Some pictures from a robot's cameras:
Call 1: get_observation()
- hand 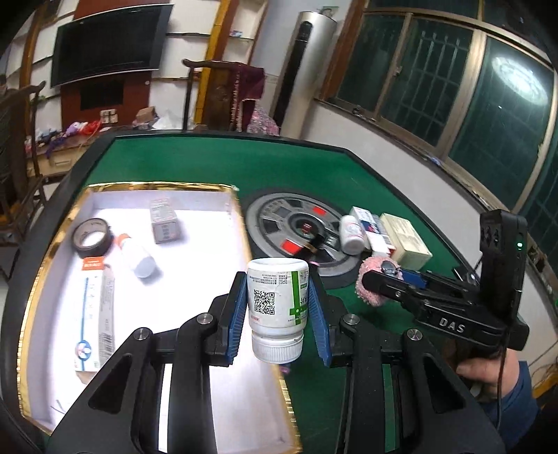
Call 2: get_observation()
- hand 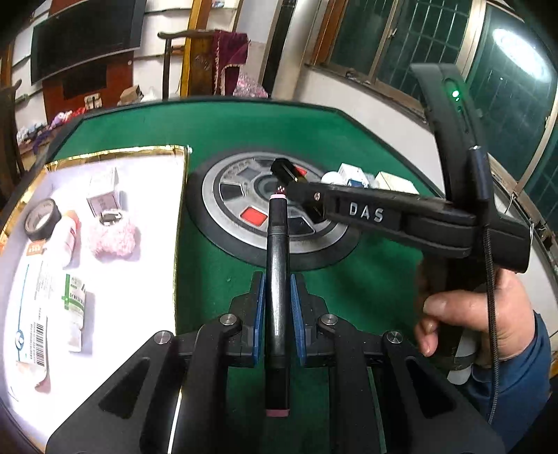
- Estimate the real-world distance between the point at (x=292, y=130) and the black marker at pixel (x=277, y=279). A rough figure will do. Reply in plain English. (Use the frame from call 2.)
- It comes to 39 centimetres.
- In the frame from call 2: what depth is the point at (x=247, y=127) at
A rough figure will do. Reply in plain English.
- It's 39 centimetres away.
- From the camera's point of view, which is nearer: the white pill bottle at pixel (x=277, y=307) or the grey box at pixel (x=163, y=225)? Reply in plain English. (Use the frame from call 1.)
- The white pill bottle.
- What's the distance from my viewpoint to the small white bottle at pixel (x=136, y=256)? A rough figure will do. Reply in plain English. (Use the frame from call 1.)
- I'd say 18 centimetres.
